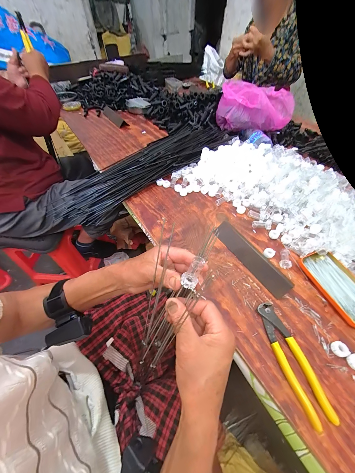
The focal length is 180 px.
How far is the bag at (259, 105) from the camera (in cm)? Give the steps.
Edge pixels: (217, 105), (294, 105)
Real size across the line of sight ≈ 28.0 cm
Size in pixels = 294 - 217 = 77 px
Depth = focal length * real size / size in pixels = 180 * 28.0 / 77 = 65.5 cm
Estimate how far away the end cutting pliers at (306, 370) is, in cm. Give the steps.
Edge pixels: (261, 303), (339, 422)
Real size across the line of sight ≈ 22.9 cm
Size in pixels = sqrt((339 - 261)^2 + (422 - 303)^2) = 142 px
Depth = focal length * real size / size in pixels = 180 * 22.9 / 142 = 29.0 cm
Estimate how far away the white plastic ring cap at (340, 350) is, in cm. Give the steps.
Edge pixels: (333, 341), (345, 357)
Real size across the line of sight ≈ 3.3 cm
Size in pixels = sqrt((345 - 333)^2 + (357 - 341)^2) = 20 px
Depth = focal length * real size / size in pixels = 180 * 3.3 / 20 = 29.7 cm
